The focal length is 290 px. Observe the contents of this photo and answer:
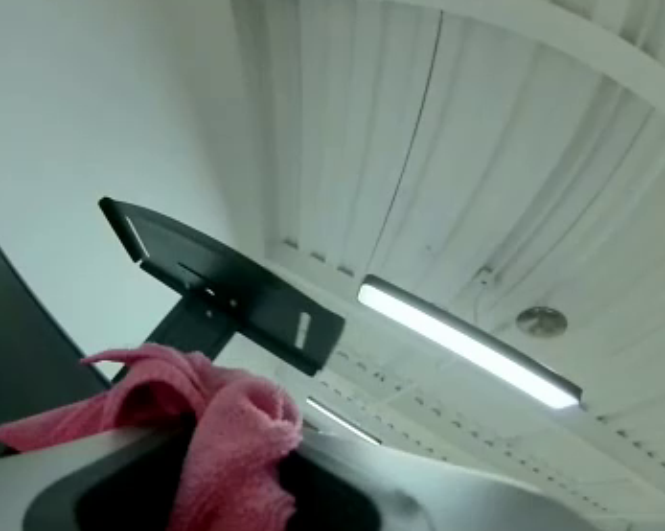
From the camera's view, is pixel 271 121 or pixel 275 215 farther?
pixel 275 215

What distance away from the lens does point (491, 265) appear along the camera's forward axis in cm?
144.7

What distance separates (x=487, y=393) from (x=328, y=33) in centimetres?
267.3

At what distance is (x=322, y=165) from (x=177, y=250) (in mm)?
1359

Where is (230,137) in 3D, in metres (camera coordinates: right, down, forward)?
(-0.420, -0.584, 1.184)

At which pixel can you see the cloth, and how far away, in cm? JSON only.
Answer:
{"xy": [227, 493], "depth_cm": 7.0}

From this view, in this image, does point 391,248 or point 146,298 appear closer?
point 146,298

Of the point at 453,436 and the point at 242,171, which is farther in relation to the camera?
the point at 453,436

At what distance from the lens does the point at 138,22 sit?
1.817 feet

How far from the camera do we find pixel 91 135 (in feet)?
1.90

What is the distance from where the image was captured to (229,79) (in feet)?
3.31

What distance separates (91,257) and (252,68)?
1.03m

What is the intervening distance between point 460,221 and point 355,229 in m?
0.58

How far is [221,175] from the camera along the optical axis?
1.24 m

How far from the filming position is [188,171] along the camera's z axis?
3.389 feet

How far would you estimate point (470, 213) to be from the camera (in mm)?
1315

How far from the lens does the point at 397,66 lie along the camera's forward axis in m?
0.99

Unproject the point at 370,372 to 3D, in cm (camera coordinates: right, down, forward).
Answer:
(48.2, 122.2, 336.1)
